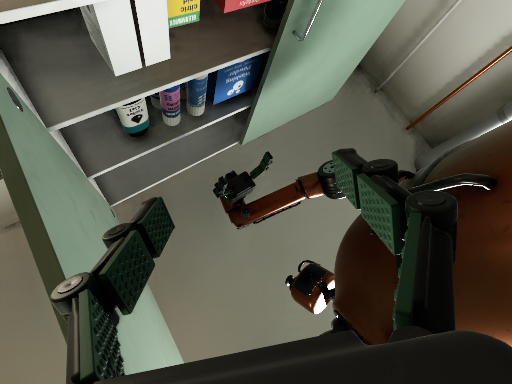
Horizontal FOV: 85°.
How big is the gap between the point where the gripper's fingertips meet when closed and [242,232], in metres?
1.339

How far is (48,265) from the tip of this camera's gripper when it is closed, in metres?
0.224

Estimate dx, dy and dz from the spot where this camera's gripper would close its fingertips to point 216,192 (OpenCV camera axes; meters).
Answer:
(-0.103, -0.003, 0.588)

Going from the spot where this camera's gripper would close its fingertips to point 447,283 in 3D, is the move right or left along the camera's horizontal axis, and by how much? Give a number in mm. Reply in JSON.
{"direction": "right", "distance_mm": 57}

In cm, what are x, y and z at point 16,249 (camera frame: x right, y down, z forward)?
(-105.3, 25.3, 123.1)

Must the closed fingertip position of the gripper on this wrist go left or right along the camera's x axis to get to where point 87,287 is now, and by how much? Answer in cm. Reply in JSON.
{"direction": "left", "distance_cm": 6.1}

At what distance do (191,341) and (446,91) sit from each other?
2.049 metres

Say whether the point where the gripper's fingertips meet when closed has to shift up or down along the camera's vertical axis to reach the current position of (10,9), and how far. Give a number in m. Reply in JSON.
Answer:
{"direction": "up", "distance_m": 0.231}

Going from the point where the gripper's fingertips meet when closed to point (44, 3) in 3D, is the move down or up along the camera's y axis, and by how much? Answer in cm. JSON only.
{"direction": "up", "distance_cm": 24.9}

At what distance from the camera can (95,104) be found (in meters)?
0.591

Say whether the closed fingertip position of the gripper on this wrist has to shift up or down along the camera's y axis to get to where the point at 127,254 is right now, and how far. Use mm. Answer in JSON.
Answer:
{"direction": "down", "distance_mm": 25}

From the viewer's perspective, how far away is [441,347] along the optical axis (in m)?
0.039

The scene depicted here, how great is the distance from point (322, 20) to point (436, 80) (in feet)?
4.721

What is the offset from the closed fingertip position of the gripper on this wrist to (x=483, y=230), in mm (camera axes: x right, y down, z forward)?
(201, 29, 72)

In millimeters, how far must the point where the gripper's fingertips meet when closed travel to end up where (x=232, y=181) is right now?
674

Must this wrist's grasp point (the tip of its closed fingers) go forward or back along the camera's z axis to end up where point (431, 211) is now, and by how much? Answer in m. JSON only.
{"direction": "back", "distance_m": 0.077}

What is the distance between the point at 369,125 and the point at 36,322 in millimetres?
2138

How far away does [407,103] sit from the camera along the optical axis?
2.009m

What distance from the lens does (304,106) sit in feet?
4.134

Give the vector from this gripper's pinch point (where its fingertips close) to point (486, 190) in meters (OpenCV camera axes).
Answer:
(0.213, -0.006, 0.084)
